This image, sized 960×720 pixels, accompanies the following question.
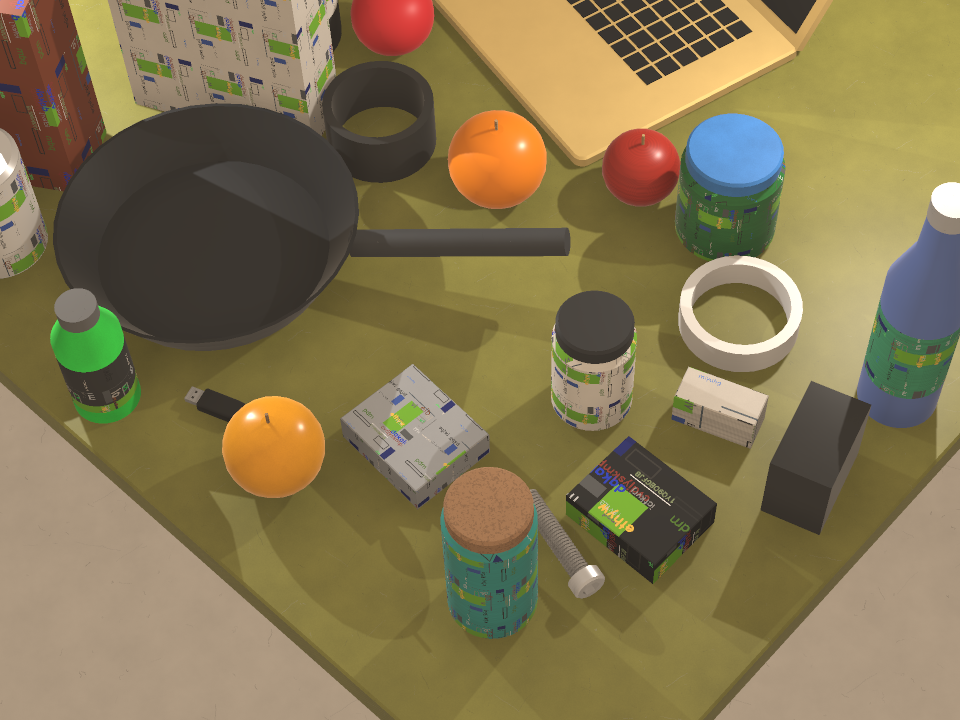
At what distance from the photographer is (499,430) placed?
54.06 inches

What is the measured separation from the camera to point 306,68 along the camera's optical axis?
1461 millimetres

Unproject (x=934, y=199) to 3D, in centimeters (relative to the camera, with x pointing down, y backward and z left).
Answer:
(-10.4, -119.2, -29.5)

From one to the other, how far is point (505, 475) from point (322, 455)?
18.6 cm

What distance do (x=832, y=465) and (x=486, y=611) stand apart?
0.857 ft

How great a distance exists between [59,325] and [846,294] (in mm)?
601

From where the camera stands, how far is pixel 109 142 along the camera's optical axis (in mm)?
1484

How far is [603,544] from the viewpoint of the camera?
1.316 meters

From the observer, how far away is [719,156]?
4.557ft

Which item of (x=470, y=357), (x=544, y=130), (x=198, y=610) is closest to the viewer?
(x=470, y=357)

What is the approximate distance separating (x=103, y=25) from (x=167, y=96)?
0.422 feet

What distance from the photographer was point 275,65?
1.458m

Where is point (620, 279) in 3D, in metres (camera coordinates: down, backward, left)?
(-0.064, -1.449, -0.111)

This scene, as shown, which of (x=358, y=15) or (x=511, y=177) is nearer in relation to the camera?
(x=511, y=177)

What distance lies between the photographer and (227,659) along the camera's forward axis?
2020 mm

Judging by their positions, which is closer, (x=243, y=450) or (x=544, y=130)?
(x=243, y=450)

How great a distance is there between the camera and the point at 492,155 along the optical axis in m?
1.436
